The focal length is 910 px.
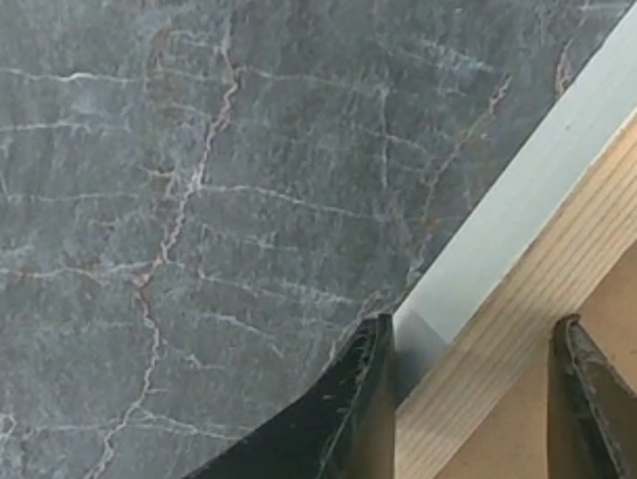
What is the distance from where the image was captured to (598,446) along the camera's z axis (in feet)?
0.287

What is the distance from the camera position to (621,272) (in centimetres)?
15.0

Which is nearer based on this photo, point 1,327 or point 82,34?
point 82,34

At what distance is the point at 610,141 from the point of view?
130 millimetres

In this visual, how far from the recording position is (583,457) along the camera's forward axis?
0.288 ft

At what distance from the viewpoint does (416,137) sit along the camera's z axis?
14.5 cm

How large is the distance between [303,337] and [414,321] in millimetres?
21

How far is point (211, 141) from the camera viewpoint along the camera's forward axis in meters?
0.143

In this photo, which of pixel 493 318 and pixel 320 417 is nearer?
pixel 320 417

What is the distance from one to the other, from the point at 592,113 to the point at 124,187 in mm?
73

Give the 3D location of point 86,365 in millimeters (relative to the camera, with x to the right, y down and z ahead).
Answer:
(-38, 21, 161)

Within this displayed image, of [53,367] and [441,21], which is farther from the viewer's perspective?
[53,367]

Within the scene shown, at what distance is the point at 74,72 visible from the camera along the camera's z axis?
135 mm

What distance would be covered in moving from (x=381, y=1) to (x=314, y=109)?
2.0 cm

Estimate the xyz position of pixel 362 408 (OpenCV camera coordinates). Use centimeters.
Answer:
(0.5, 1.9, 10.3)

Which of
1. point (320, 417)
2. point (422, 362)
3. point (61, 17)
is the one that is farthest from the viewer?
point (422, 362)

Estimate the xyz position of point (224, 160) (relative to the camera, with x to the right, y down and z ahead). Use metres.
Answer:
(-0.014, -0.012, 0.144)

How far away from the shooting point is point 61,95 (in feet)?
0.449

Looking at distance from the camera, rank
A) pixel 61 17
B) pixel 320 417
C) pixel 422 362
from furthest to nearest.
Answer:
1. pixel 422 362
2. pixel 61 17
3. pixel 320 417

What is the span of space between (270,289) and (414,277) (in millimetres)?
25

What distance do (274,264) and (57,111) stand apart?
41 millimetres

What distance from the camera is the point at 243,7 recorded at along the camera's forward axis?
0.435 ft

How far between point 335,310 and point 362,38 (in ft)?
0.162
